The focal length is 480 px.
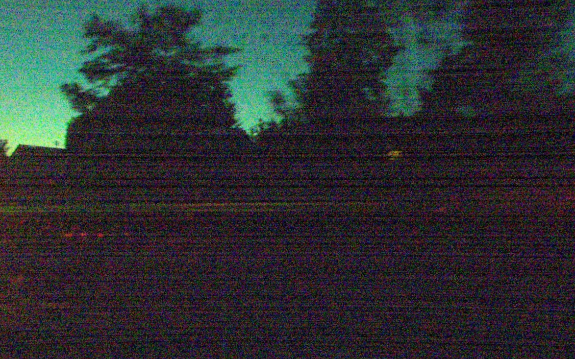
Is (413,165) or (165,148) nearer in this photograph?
(413,165)

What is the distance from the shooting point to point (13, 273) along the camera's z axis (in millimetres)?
10900

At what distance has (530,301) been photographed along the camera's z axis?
847 centimetres

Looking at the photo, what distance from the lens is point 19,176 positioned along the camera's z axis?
31.1m

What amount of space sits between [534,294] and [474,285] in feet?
4.20

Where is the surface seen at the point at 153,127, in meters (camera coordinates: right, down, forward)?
(-6.66, -2.50, 23.69)

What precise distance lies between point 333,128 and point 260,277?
9.41 m

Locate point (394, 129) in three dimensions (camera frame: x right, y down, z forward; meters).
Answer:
(4.05, -1.83, 18.72)

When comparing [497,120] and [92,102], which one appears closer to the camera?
[497,120]

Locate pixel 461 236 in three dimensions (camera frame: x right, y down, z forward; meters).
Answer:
(4.62, 1.49, 13.10)

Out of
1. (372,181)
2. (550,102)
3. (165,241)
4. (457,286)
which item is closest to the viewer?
(457,286)

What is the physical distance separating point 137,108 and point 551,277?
18.8 meters

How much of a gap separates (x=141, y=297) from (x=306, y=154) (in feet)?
47.1

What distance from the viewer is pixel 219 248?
15787 millimetres

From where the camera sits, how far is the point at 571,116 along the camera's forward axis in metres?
15.4

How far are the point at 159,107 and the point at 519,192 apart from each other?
55.1ft

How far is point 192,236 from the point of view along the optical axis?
56.6 feet

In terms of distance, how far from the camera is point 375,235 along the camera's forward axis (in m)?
14.3

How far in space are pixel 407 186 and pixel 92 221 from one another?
13.5 m

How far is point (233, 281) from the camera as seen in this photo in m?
10.2

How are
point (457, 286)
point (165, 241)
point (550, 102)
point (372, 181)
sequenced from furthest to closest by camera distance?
point (372, 181) > point (165, 241) > point (550, 102) > point (457, 286)

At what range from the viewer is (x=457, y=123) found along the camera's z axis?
17284 millimetres
